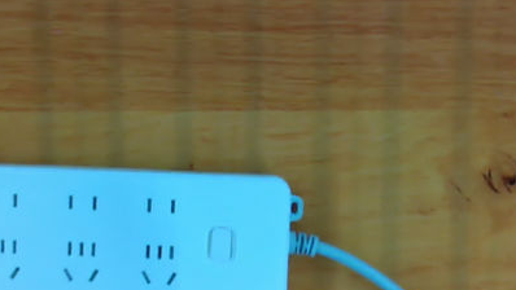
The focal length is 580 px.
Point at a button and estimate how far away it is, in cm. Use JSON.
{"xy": [221, 236], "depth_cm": 31.0}
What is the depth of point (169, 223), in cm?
31.0
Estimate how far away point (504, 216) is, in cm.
33.7
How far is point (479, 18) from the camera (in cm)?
33.0
